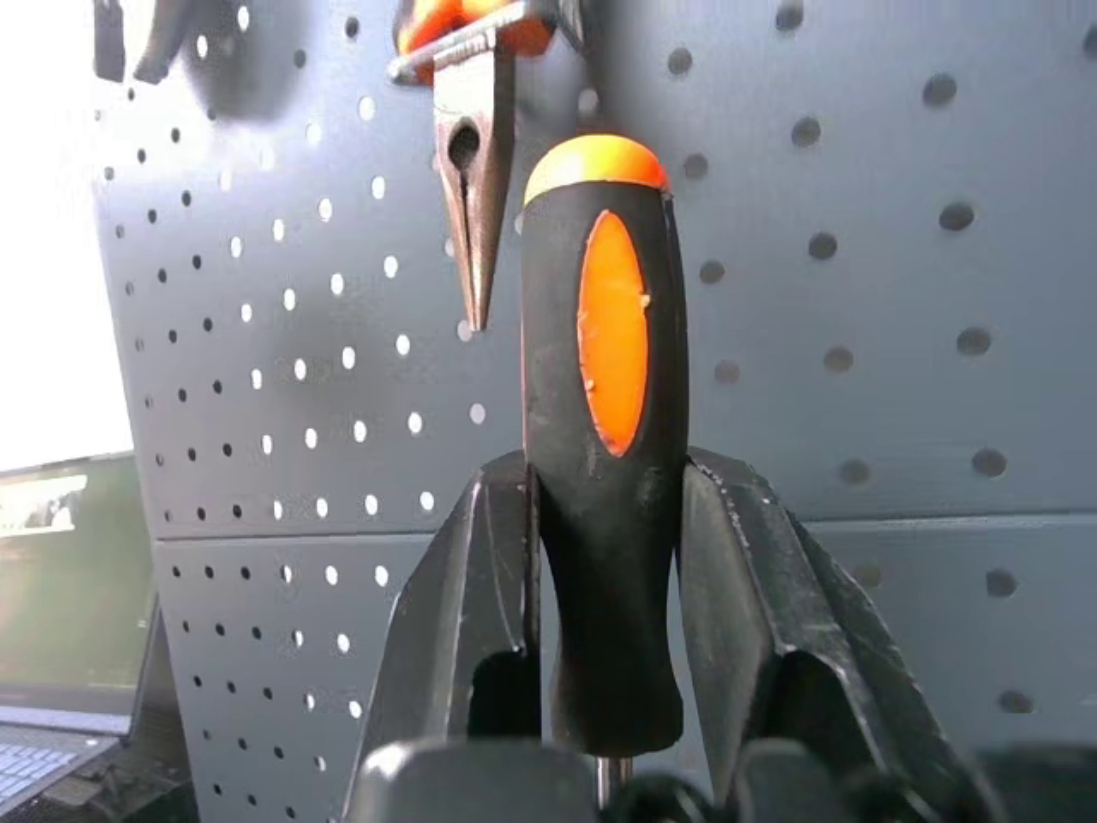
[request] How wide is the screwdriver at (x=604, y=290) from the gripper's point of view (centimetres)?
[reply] 2 cm
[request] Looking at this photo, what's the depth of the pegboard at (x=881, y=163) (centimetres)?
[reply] 15 cm
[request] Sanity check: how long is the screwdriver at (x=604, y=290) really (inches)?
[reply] 4 in
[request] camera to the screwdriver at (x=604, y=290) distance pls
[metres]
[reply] 0.09 m
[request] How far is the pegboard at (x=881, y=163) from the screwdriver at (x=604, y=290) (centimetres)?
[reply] 10 cm
